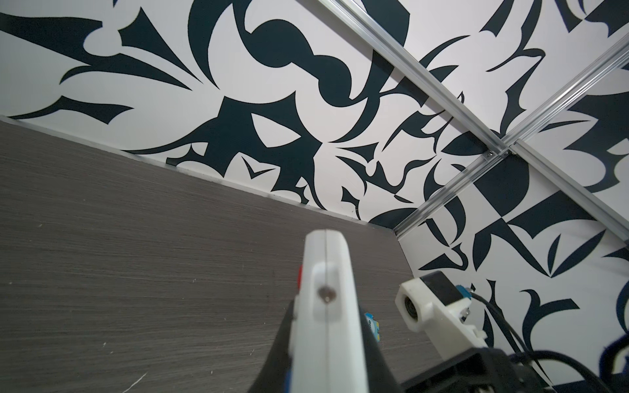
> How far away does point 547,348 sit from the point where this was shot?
About 49.3 centimeters.
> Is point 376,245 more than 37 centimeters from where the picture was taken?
Yes.
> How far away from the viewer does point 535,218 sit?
About 56.3 centimeters.
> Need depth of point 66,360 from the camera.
About 24.1 centimeters.
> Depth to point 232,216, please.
About 47.3 centimeters.
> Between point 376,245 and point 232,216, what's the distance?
About 45.7 centimeters.
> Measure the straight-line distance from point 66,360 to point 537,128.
About 99.6 centimeters.
